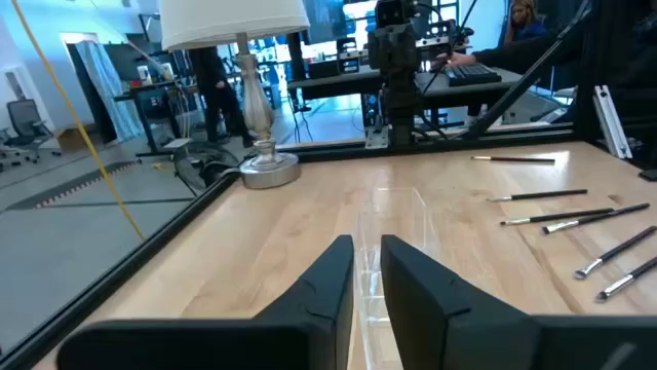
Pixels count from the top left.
Point (x=283, y=21) is at a depth of fifty-four centimetres.
Looking at point (x=413, y=176) and point (x=143, y=145), what sits nearer the lens is point (x=413, y=176).
Between point (x=319, y=47) and point (x=54, y=329), the object deeper in the scene is point (x=319, y=47).
Seen from the camera, point (x=639, y=266) lies at a depth of thirty-four centimetres.
The picture puts point (x=7, y=265) at a depth of two hundred forty-seven centimetres.
As the crow flies, point (x=283, y=21) to point (x=413, y=176) is thirty-five centimetres.
A straight line from point (x=143, y=145) to point (x=7, y=265) would be three hundred twenty-seven centimetres long.
